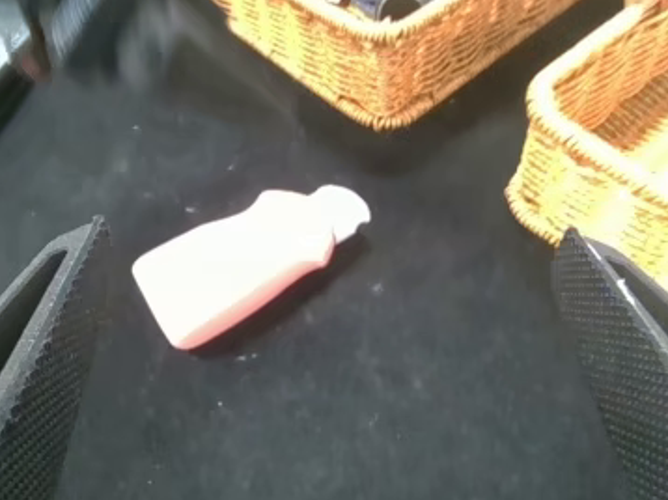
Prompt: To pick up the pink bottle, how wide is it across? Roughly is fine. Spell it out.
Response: Forty-six millimetres

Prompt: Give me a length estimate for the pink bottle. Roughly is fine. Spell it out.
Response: One hundred seventeen millimetres

